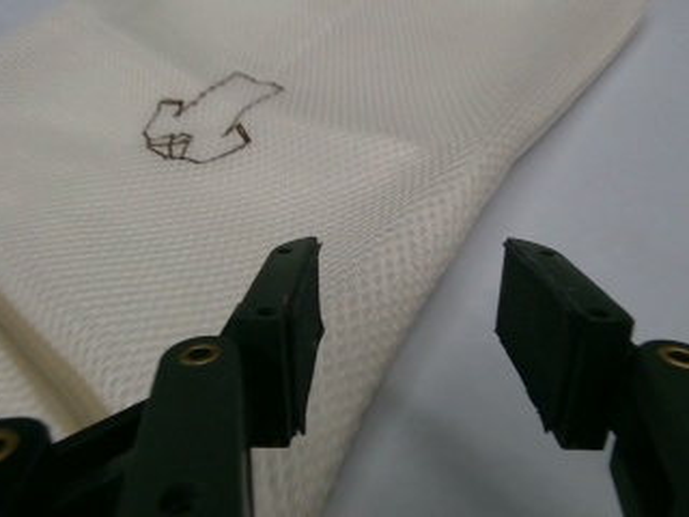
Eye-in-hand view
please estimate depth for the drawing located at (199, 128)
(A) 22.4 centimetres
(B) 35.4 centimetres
(A)
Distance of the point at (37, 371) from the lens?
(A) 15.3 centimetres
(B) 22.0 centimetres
(A)
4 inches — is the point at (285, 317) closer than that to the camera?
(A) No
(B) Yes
(B)
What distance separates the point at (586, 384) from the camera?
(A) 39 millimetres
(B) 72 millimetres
(B)
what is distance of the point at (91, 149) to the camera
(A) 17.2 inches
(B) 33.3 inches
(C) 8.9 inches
(C)
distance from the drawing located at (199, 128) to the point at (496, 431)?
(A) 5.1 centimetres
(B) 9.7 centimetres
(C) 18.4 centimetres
(C)
